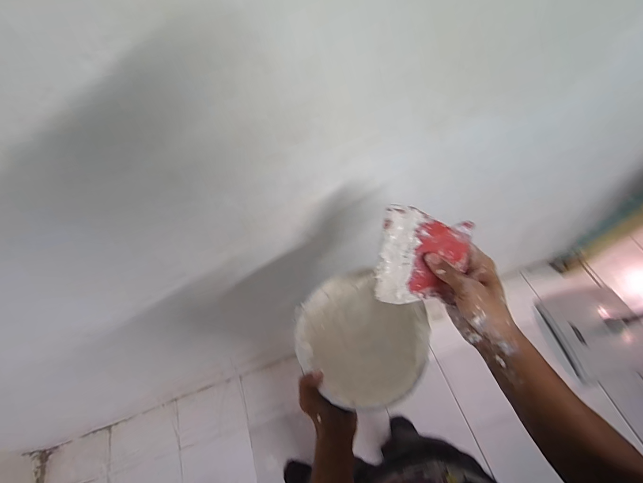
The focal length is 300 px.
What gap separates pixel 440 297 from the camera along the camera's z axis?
1.209 feet

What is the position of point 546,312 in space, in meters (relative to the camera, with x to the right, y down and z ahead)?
(1.013, 0.320, 1.347)

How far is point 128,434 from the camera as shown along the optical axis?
4.069ft

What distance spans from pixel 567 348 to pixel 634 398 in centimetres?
27.4

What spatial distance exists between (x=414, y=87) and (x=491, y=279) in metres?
0.990

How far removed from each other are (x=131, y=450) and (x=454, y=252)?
4.953 feet

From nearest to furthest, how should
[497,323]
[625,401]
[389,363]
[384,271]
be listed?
[497,323] → [384,271] → [389,363] → [625,401]

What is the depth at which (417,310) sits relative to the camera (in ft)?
1.379

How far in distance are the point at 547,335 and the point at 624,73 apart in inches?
40.88

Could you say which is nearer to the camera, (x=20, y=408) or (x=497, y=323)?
(x=497, y=323)

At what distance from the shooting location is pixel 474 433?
118.6 cm

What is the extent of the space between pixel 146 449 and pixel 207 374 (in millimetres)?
338

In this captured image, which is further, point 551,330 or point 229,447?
point 551,330

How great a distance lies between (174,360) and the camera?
1.368 meters

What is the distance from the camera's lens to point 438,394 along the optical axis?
125.5 centimetres

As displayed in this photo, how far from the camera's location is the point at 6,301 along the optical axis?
3.714 feet

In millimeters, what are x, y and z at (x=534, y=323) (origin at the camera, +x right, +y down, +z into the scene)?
(979, 377, 1374)

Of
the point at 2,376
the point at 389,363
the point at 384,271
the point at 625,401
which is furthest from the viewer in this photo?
the point at 625,401

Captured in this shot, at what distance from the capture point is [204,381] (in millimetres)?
1340

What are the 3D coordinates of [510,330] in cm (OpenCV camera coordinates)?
(20.2, 9.5, 31.9)

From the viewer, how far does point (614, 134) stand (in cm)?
97.4

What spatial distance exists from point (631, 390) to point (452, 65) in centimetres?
147.1

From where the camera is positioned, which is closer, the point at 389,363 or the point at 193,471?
the point at 389,363
